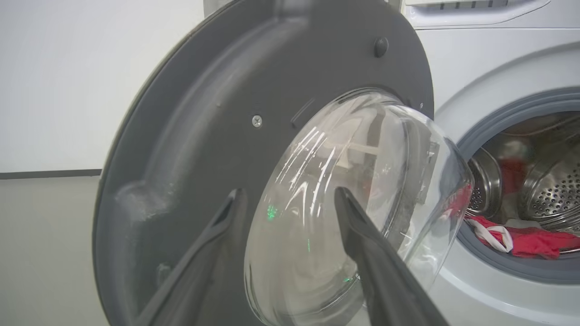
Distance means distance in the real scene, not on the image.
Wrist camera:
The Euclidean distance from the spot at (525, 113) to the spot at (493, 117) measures 4.1 cm.
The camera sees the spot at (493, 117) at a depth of 36.4 cm.
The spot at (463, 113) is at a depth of 38.7 cm.
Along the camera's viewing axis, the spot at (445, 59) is 36.5 cm out.
